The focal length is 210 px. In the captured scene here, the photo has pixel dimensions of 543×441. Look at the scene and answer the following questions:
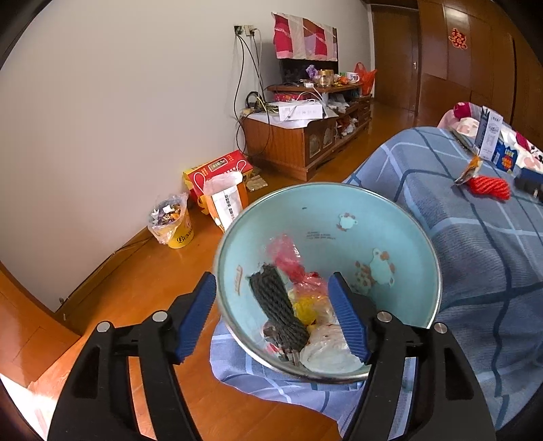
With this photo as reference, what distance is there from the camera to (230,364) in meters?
0.30

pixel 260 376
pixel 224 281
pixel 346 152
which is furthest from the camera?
pixel 346 152

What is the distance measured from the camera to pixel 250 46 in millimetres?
1026

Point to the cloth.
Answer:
(475,258)

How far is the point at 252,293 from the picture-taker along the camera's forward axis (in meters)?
0.24

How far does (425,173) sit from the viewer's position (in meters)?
0.24

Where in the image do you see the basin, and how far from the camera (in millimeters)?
[400, 237], 215 millimeters

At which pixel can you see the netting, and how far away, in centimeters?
[279,315], 23.2 centimeters

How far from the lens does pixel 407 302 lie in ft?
0.60

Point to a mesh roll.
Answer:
(490, 187)

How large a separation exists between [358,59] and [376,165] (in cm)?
330.2

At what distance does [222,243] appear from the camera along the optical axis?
0.20 meters

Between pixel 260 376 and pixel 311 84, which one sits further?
pixel 311 84

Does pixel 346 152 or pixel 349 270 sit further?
pixel 346 152

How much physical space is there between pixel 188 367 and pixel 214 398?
6.17 inches

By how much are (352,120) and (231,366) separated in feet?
6.23

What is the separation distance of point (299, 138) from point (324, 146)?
0.977 feet

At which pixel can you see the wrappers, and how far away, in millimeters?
(307,298), 271 millimeters

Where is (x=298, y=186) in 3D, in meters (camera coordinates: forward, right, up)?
(0.259, 0.033, 0.046)

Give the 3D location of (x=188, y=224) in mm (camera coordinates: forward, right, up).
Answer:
(989, -417, -3)

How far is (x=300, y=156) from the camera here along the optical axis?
3.959 feet

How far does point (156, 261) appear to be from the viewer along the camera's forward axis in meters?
0.96
